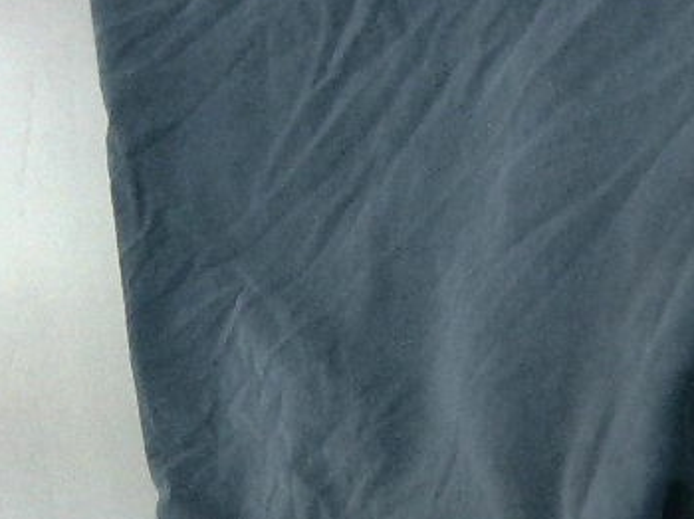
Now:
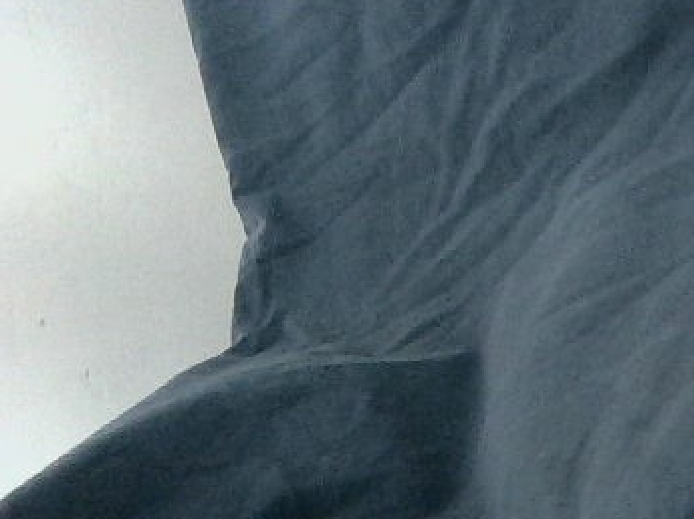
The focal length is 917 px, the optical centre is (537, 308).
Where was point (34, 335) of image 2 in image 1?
out of view
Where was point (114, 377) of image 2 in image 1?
out of view
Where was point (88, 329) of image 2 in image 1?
out of view
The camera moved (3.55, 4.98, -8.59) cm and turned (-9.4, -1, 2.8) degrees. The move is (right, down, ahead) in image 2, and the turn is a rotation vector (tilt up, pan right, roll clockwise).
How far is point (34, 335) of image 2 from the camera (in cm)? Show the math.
Same point in image 1: out of view, so can't triangulate
Depth by eye ~ 52.4 cm
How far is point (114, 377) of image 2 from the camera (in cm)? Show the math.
Same point in image 1: out of view, so can't triangulate
Depth by eye ~ 48.2 cm
